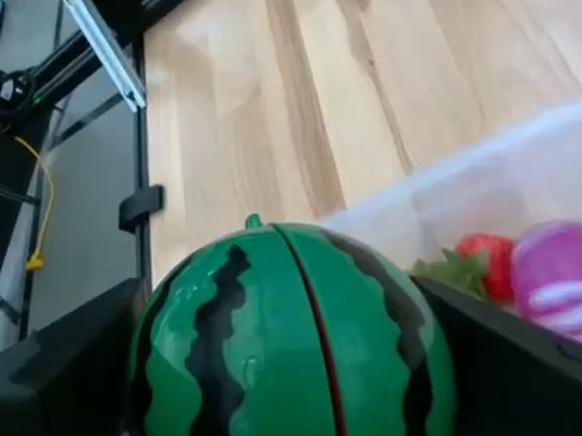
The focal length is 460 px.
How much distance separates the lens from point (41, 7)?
101.96 inches

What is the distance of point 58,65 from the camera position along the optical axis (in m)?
0.566

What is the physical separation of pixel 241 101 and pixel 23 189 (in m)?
2.193

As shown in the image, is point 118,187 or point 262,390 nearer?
point 262,390

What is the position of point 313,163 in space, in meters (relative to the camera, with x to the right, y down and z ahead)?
(0.015, -0.040, 0.334)

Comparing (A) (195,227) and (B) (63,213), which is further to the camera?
(B) (63,213)

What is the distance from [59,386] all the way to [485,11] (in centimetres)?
32.5

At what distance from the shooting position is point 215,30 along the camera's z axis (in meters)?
0.446

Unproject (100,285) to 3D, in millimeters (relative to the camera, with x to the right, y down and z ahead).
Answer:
(-740, 261, 1681)

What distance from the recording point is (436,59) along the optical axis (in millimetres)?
309

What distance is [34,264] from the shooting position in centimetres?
196.3

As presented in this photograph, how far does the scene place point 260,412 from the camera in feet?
0.204

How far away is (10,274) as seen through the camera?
6.579ft

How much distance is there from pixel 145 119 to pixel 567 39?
1.180 ft

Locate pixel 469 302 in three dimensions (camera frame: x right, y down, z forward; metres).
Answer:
(0.034, 0.016, 0.094)

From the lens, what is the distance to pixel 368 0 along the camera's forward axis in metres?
0.354

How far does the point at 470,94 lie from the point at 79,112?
7.618 feet

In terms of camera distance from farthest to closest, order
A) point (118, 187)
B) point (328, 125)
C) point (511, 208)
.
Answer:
point (118, 187) > point (328, 125) > point (511, 208)

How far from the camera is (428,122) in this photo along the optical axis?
29.9 cm

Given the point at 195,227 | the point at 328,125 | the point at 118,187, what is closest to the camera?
the point at 328,125

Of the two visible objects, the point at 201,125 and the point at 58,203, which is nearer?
the point at 201,125

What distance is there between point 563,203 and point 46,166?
243.0 centimetres

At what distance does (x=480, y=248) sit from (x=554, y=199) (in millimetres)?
55
